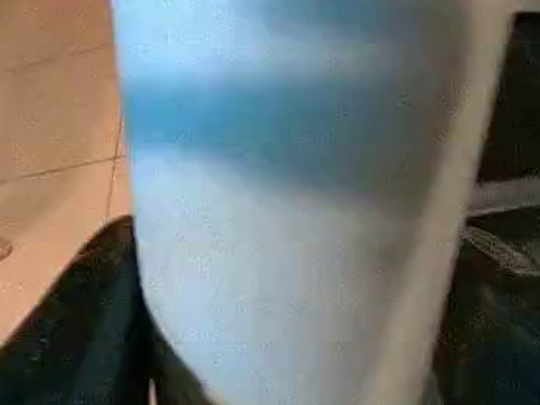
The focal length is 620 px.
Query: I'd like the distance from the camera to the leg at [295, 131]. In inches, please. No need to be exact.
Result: Somewhere near 2 in.
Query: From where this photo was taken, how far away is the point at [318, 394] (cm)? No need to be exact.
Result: Roughly 8 cm.
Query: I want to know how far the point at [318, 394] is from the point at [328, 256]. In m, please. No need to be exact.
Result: About 0.02 m apart.
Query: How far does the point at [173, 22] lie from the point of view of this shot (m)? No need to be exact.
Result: Roughly 0.06 m.
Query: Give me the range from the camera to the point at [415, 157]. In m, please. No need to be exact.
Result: Close to 0.06 m.
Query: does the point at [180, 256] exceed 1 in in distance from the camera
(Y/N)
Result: Y
